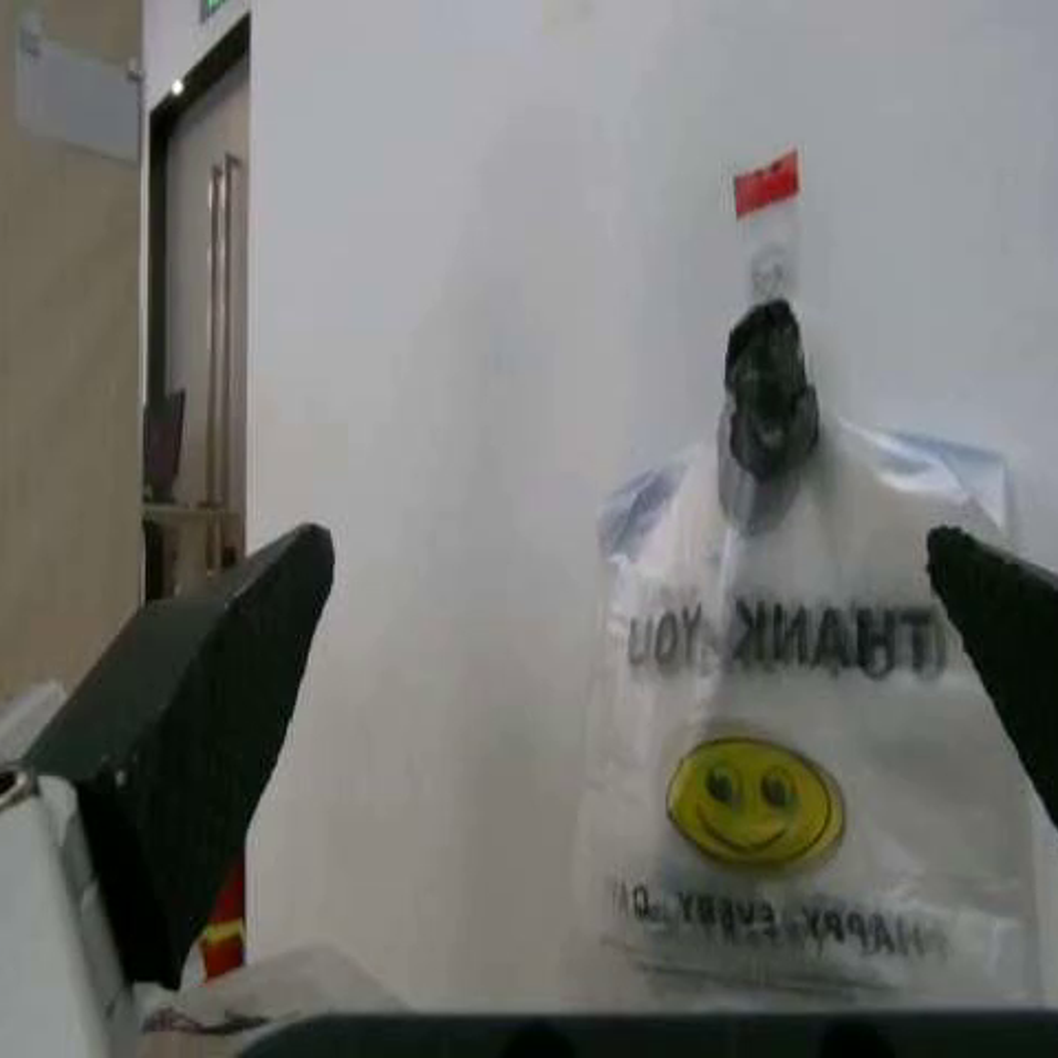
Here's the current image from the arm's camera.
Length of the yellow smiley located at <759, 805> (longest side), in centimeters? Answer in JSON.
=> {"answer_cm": 11}
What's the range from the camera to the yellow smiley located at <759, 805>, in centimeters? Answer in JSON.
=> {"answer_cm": 46}
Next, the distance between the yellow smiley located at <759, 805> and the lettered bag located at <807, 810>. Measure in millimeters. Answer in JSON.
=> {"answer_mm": 31}
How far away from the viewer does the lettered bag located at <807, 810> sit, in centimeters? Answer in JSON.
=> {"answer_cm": 46}
